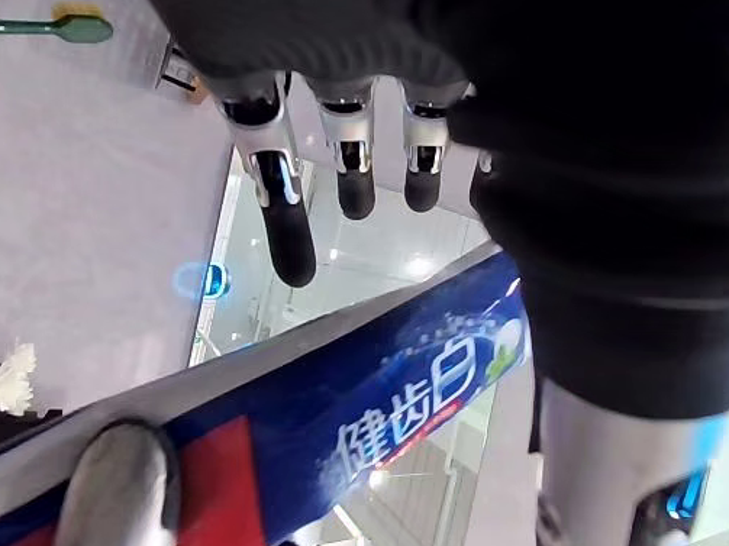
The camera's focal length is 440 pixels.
Relative to the camera, the point at (442, 61) sits at a depth of 7.8 centimeters.
Relative to the camera, the point at (212, 484) sits at a depth of 9.6 centimeters.
Relative to the camera, the point at (36, 113) sits at a depth of 48.4 centimeters.
Relative to the camera, the point at (144, 511) sits at a depth of 8.3 centimeters.
Relative to the camera, the point at (650, 362) sits at a depth of 6.2 centimeters.
